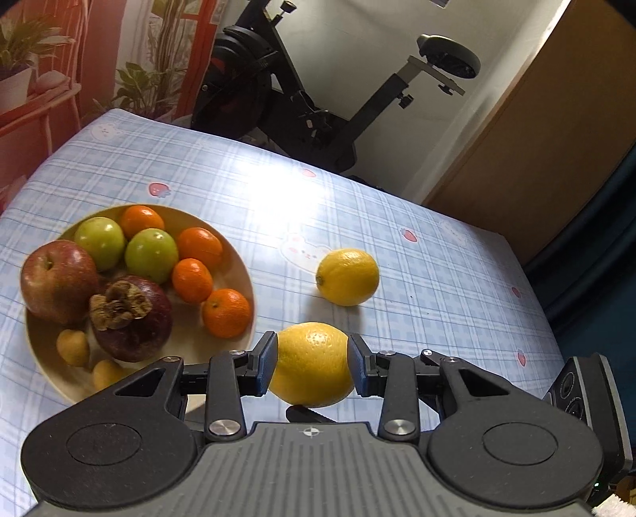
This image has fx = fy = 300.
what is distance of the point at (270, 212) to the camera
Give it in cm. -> The point at (270, 212) sits about 34.1 cm away.
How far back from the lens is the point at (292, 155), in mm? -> I'd say 1077 mm.
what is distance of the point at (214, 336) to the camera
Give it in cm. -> It's about 22.0 cm away.
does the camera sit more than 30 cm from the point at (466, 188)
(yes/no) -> yes
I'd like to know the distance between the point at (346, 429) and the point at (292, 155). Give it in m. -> Somewhere around 1.121 m.
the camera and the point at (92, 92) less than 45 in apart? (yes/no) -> yes
